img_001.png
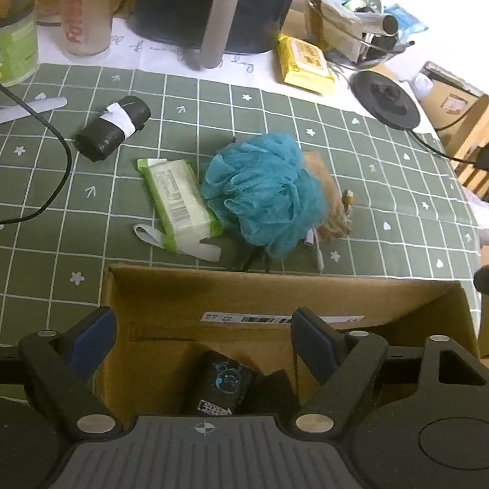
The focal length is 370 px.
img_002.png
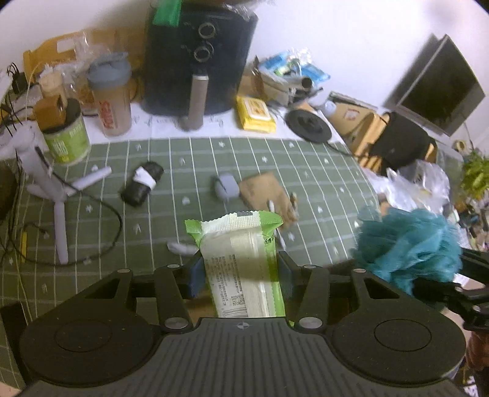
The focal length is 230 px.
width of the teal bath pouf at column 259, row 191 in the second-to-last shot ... 105 millimeters
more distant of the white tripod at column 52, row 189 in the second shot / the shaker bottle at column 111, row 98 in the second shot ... The shaker bottle
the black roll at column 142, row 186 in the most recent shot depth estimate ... 385 millimeters
